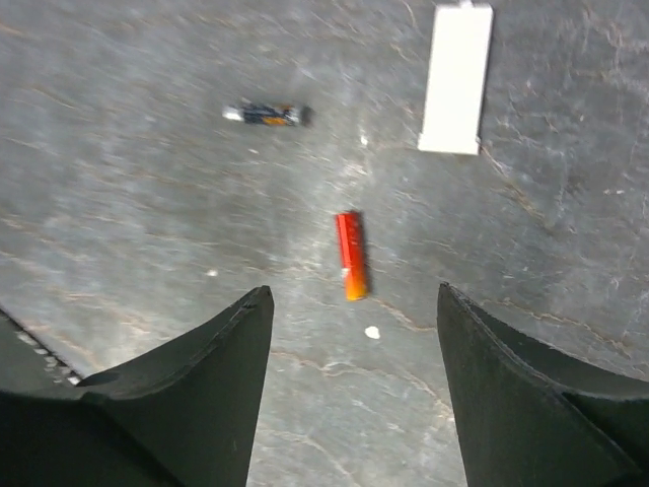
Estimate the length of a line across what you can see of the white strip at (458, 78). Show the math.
Actual size ≈ 2.4 cm
Edge pixels: (429, 75), (484, 81)
Size in pixels = √((484 - 429)² + (81 - 75)²) = 55 px
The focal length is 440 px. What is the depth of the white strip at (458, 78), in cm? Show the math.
Depth = focal length · actual size / size in pixels = 440 · 2.4 / 55 = 19.2 cm
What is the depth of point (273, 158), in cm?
22.7
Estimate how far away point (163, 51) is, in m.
0.240
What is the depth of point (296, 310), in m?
0.235
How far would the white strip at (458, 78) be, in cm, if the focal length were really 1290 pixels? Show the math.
Depth = focal length · actual size / size in pixels = 1290 · 2.4 / 55 = 56.3 cm
